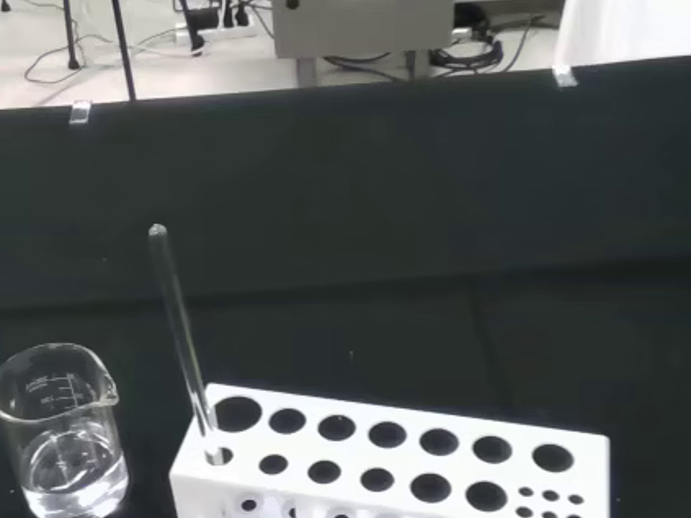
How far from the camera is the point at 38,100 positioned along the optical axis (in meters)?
2.545

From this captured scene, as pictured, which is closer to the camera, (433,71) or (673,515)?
(673,515)

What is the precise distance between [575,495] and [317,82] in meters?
2.175

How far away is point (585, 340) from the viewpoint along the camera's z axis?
73.5cm

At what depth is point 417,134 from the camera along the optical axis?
97.3 cm

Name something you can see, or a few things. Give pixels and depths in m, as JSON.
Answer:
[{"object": "rod", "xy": [185, 340], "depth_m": 0.470}]

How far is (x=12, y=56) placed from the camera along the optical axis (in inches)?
108.05

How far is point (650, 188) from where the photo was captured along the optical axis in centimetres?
88.8

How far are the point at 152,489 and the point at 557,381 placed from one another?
0.287 m

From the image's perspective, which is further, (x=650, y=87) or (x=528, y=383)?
(x=650, y=87)

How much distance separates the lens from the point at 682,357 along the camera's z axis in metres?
0.720

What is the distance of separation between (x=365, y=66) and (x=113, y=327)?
1999mm

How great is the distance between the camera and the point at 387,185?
90.5 cm

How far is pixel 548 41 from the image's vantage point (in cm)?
274.9

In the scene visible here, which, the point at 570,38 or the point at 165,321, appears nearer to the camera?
the point at 165,321

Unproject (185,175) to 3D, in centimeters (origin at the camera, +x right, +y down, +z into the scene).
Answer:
(-14.9, -7.8, 92.5)

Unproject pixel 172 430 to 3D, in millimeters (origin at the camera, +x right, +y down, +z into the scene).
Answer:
(-118, 117, 670)

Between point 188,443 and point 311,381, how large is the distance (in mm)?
174
